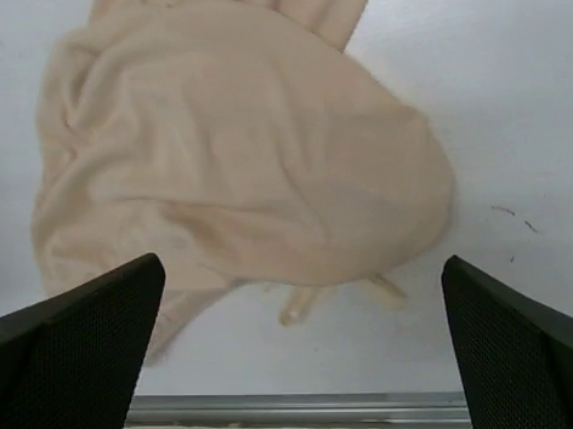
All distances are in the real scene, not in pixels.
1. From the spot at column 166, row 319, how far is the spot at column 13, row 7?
10.1 inches
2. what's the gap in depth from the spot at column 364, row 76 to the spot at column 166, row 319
3.2 inches
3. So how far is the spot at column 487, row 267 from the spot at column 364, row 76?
6.1 inches
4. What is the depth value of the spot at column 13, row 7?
13.8 inches
